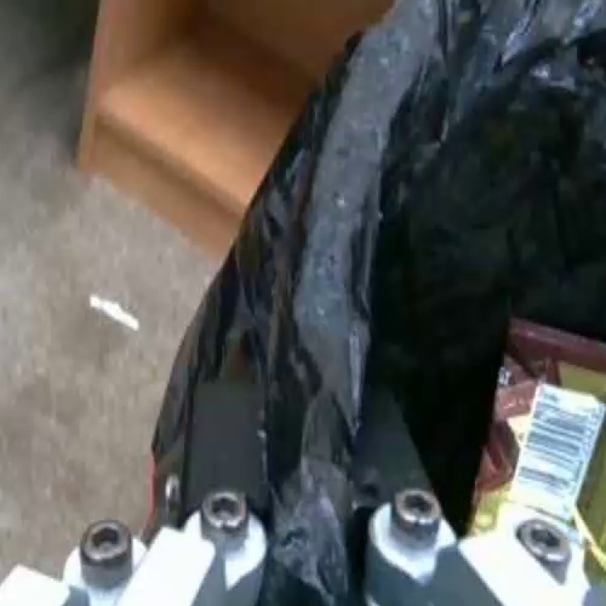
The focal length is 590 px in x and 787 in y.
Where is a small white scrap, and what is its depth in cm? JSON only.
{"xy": [113, 314], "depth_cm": 53.9}
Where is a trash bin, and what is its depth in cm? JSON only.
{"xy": [567, 144], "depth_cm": 17.3}
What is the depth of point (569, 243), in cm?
19.2
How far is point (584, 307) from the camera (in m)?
0.201
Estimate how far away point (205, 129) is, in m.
0.636
